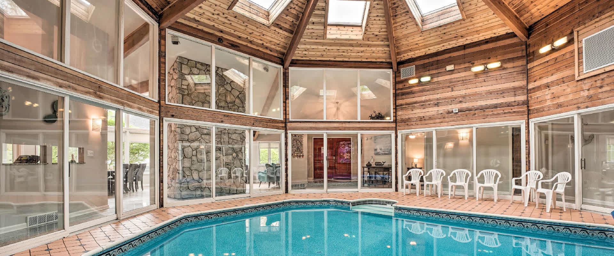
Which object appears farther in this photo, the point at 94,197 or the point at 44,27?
the point at 94,197

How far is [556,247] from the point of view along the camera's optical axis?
486 centimetres

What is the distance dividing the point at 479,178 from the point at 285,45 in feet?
20.6

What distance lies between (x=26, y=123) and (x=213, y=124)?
13.1 feet

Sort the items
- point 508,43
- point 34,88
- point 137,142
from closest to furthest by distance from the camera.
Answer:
1. point 34,88
2. point 137,142
3. point 508,43

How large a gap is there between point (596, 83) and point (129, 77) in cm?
845

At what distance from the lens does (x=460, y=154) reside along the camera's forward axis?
898cm

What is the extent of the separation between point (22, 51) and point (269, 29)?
5505mm

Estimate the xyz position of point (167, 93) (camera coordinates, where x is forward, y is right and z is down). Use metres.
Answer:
(7.27, -3.00, -0.74)

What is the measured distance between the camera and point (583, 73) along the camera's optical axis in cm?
631

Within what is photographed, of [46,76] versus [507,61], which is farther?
[507,61]

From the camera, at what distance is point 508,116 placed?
8.05m

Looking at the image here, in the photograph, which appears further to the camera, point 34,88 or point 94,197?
point 94,197

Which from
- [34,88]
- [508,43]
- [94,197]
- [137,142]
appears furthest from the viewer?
[508,43]

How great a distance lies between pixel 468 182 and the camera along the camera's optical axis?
27.7 ft

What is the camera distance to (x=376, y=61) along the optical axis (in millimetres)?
10102

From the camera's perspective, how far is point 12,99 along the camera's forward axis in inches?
160

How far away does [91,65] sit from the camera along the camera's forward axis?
5.28m

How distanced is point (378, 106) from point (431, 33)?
2.52 meters

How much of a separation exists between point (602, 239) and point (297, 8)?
7.32 metres

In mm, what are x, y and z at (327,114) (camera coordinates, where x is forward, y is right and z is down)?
(10070, 604, -414)

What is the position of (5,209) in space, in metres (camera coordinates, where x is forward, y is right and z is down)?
(3.93, -3.49, 0.94)

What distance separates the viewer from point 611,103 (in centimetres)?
581
